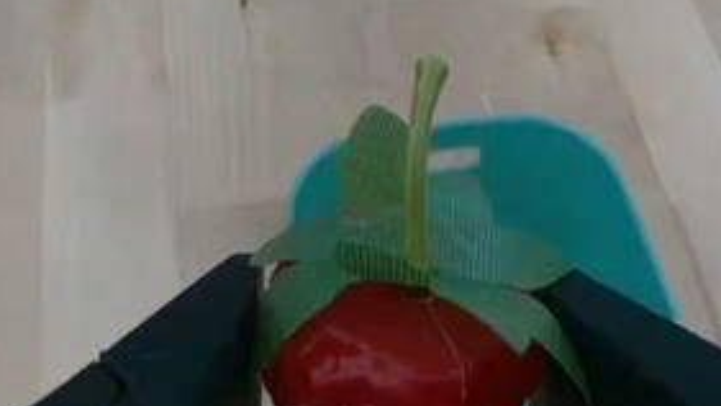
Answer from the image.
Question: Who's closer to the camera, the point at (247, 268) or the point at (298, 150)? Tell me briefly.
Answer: That would be the point at (247, 268).

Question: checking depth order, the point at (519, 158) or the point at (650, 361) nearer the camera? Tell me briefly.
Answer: The point at (650, 361) is in front.

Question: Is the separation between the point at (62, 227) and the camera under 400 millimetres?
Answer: yep

